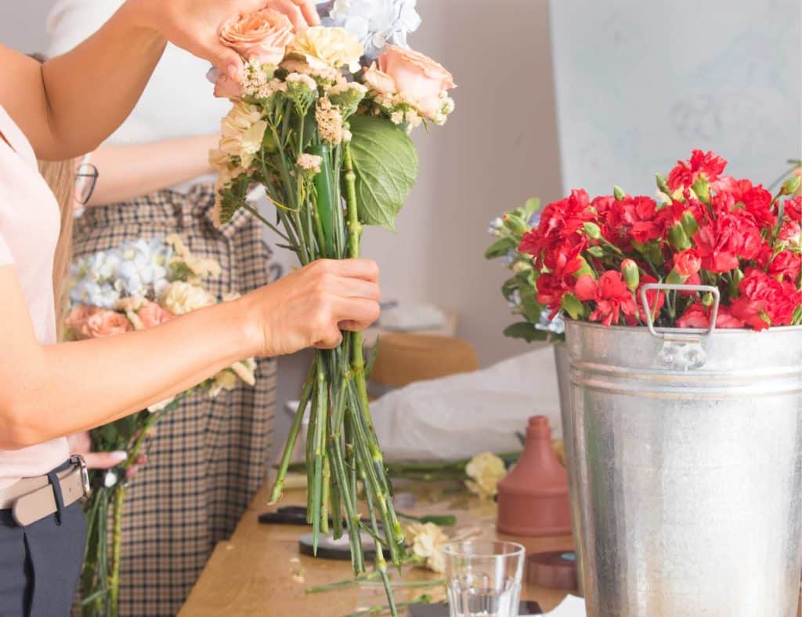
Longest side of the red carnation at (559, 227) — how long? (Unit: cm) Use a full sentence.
The maximum extent of the red carnation at (559, 227) is roughly 6 cm.

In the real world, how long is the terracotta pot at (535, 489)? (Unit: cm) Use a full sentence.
The overall length of the terracotta pot at (535, 489) works out to 13 cm.

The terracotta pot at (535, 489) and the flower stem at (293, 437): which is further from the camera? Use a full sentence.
Between the flower stem at (293, 437) and the terracotta pot at (535, 489), the one that lies farther from the camera is the terracotta pot.

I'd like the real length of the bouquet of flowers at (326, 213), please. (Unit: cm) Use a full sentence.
The real-world length of the bouquet of flowers at (326, 213) comes to approximately 51 cm.

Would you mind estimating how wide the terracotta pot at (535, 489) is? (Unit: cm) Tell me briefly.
The terracotta pot at (535, 489) is roughly 8 cm across.

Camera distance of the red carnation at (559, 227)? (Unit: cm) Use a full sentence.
From the viewpoint of this photo, the red carnation at (559, 227) is 131 cm away.

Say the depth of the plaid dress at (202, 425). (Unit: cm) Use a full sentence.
In this image, the depth of the plaid dress at (202, 425) is roughly 241 cm.

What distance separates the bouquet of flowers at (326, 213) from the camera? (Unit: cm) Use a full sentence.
The depth of the bouquet of flowers at (326, 213) is 142 cm.

